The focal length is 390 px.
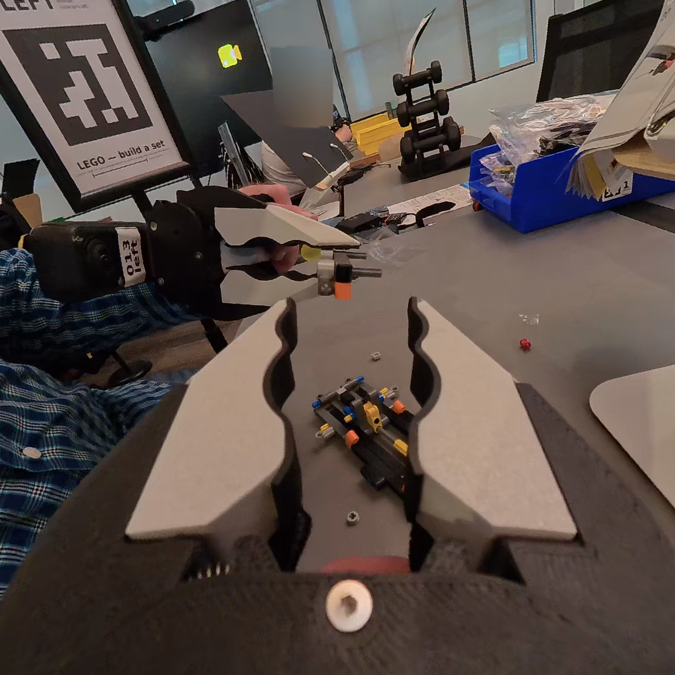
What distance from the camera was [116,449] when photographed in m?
0.077

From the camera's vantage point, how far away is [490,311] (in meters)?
0.418

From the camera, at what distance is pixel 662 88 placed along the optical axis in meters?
0.205

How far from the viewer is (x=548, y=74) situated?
132.7 cm

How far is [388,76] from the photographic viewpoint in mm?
4498

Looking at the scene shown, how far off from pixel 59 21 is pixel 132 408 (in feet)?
2.003

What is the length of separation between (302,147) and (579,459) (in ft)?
3.727

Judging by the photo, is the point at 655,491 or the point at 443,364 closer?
the point at 443,364

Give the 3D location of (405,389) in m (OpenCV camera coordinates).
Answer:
(0.064, 0.048, 0.353)

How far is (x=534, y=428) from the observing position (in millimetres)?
79

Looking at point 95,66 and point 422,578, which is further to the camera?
point 95,66

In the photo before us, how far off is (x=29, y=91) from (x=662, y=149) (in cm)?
78.5

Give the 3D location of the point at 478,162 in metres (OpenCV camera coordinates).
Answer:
(0.259, -0.317, 0.692)

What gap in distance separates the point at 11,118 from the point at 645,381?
6.020m

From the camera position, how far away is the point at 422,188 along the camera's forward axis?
110.2 centimetres

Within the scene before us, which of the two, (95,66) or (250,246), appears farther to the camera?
(95,66)

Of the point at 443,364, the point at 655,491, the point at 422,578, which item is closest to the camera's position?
the point at 422,578

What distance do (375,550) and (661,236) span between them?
1.590 ft

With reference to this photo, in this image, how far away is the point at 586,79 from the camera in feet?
4.079

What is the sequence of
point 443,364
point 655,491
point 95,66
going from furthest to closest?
point 95,66 > point 655,491 > point 443,364

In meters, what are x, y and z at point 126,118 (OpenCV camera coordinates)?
(-0.363, -0.379, 0.690)

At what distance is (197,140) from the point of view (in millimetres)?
3548

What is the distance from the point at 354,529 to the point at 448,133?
1.197m
